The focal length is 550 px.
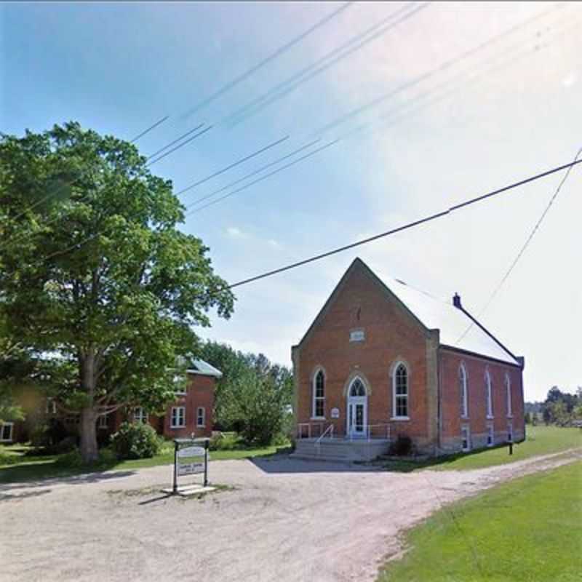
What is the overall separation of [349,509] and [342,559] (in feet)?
14.5

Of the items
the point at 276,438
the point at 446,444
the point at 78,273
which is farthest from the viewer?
the point at 276,438

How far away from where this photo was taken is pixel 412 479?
19.0 m

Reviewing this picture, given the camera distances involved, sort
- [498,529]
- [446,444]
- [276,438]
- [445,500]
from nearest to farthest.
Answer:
1. [498,529]
2. [445,500]
3. [446,444]
4. [276,438]

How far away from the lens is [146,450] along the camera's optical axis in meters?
26.6

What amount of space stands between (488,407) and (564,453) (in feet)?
26.8

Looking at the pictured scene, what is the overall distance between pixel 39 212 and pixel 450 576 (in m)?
17.9

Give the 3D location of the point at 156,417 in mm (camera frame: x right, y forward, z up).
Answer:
(-9408, 38812, -8847)

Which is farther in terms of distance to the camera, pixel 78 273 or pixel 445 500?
pixel 78 273

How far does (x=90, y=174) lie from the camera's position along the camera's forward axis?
22453 millimetres

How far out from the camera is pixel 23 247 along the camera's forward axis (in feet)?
60.7

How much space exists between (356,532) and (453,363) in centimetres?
2038

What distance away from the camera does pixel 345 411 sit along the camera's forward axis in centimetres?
3062

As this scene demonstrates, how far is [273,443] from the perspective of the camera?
36.8 m

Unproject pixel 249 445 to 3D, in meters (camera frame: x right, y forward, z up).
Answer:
(-2.69, 35.56, -9.93)

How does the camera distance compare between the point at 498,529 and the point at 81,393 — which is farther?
the point at 81,393

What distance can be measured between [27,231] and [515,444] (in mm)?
30443

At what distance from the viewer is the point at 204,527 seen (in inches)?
445

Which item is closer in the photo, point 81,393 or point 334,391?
point 81,393

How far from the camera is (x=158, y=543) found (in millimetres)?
9891

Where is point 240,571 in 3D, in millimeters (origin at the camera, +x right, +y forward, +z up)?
(-755, 8266, -4186)

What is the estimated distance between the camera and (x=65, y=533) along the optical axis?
1068 centimetres

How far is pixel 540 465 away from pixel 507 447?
1209 centimetres
